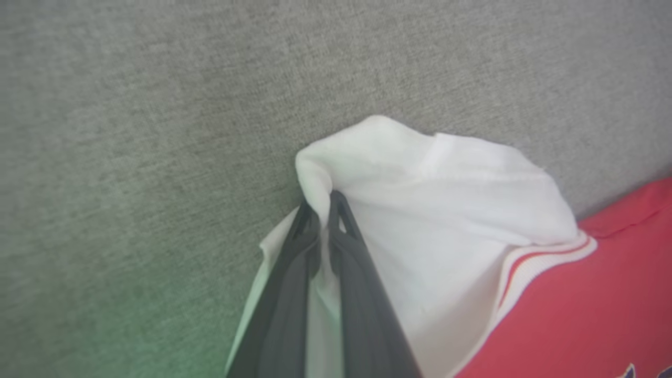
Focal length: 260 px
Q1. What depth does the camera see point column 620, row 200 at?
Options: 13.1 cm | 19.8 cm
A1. 13.1 cm

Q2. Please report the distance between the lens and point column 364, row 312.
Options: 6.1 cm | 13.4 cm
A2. 6.1 cm

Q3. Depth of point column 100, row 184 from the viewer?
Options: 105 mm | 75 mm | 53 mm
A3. 75 mm

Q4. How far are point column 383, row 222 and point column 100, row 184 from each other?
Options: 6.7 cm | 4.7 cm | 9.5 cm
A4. 9.5 cm

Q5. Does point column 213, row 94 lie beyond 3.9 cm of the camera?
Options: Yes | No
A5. Yes

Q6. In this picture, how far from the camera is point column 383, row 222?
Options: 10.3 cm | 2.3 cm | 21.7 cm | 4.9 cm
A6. 10.3 cm

